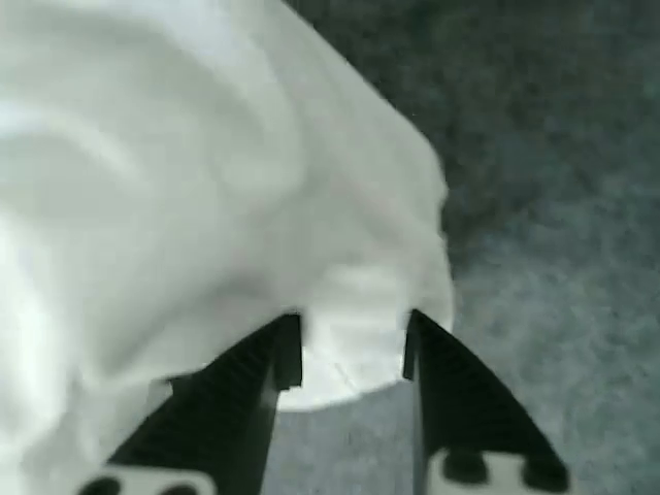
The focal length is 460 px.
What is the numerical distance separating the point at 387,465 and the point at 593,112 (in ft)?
0.403

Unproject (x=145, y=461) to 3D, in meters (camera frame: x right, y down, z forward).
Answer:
(-0.031, 0.037, 0.080)

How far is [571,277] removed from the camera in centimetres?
13.1

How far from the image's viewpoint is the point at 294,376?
0.404 feet

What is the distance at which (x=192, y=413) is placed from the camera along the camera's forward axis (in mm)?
92

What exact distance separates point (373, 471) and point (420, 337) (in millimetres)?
70

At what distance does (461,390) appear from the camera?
96 millimetres

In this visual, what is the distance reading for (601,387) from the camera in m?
0.147

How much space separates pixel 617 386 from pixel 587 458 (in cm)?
3.0

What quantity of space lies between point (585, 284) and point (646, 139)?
1.61 inches

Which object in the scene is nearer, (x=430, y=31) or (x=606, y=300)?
(x=430, y=31)

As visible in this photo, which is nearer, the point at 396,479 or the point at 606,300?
the point at 606,300

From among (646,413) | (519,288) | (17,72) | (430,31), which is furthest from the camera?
(646,413)

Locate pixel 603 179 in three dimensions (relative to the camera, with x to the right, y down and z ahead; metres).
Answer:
(0.071, -0.018, 0.121)

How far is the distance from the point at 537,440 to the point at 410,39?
0.086 metres

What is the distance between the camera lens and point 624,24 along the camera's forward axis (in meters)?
0.107

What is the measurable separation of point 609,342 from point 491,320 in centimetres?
3.8

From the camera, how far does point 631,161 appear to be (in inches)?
4.69

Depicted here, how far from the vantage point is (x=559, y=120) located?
0.375ft

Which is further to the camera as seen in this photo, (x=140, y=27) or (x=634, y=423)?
(x=634, y=423)

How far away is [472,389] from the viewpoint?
96mm

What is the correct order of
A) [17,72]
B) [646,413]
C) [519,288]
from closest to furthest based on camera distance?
[17,72] < [519,288] < [646,413]

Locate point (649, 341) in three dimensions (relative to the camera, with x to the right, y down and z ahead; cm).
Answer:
(9.7, 2.8, 14.1)
